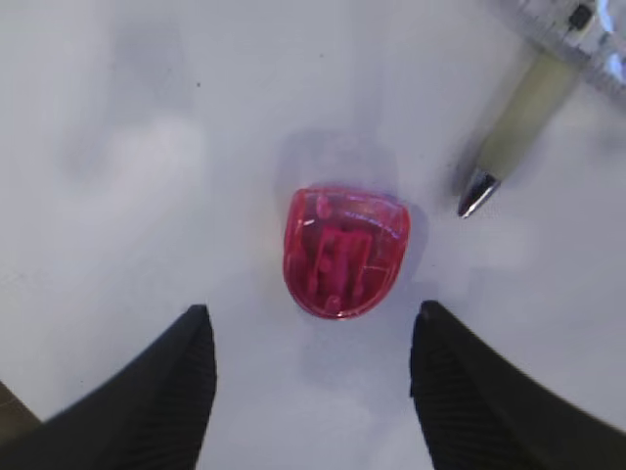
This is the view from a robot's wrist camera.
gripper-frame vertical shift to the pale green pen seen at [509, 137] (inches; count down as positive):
-1.4
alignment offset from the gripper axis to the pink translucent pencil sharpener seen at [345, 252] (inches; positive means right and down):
(+0.4, -0.1)
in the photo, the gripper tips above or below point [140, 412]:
above
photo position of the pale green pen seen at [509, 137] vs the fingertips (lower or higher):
higher
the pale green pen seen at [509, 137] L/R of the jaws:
right
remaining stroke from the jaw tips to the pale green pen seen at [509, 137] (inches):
1.4
